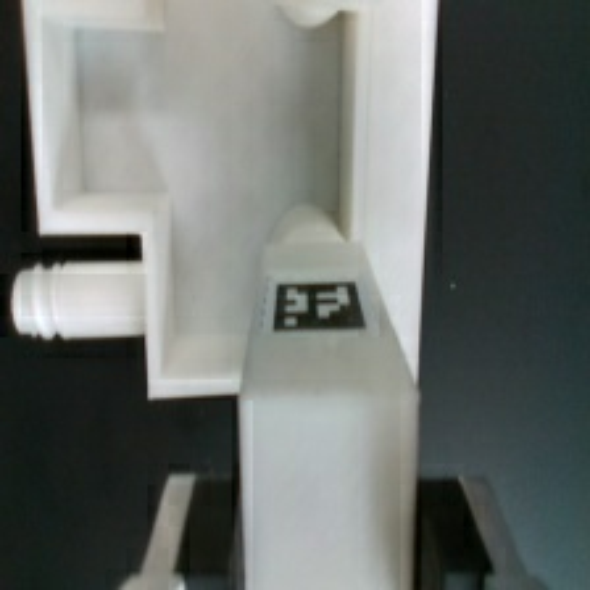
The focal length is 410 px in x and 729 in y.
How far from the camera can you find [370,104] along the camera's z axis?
12.7 cm

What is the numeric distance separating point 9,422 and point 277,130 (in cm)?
12.3

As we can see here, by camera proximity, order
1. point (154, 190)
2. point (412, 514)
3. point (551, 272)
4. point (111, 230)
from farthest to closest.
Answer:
point (551, 272)
point (154, 190)
point (111, 230)
point (412, 514)

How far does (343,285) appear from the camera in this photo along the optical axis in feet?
0.310

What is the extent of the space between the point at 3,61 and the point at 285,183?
0.100m

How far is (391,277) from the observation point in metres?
0.135

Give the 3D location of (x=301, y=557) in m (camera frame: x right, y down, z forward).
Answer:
(0.000, 0.026, 0.071)

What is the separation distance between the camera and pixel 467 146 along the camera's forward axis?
161 mm

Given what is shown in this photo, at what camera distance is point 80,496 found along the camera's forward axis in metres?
0.169

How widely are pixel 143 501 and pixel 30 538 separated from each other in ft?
0.154

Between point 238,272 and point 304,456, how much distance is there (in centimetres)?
9.3

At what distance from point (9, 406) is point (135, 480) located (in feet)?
0.164

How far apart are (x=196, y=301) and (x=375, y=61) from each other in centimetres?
8.1

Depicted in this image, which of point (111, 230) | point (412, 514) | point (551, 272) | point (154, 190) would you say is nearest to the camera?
point (412, 514)

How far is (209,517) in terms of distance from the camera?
2.86 inches

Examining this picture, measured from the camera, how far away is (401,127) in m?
0.128

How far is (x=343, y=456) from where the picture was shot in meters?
0.069

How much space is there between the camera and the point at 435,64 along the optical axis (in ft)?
0.509

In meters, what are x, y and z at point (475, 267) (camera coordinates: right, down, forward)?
(0.071, -0.005, 0.168)

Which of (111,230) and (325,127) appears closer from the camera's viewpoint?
(111,230)

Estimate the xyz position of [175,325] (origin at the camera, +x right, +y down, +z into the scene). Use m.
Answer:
(-0.047, 0.008, 0.157)

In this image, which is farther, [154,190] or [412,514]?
[154,190]

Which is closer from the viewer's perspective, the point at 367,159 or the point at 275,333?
the point at 275,333
